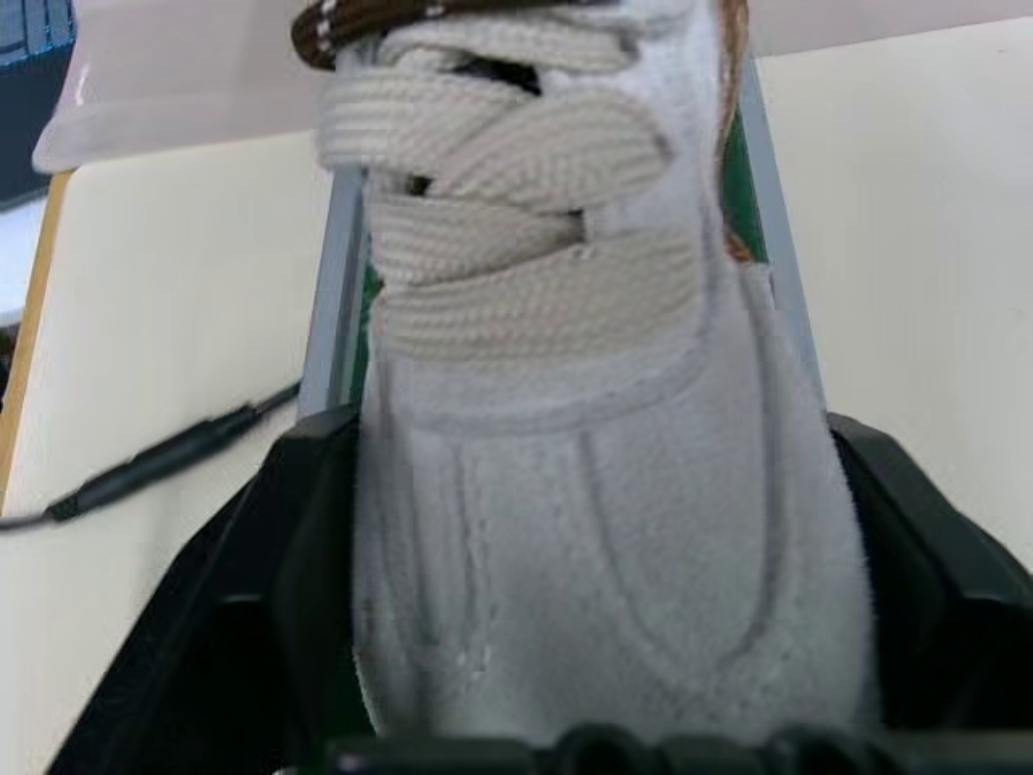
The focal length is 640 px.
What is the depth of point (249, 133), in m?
0.24
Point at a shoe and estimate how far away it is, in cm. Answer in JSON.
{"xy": [583, 486], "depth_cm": 6.3}
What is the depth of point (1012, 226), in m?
0.19
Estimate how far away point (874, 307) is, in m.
0.18
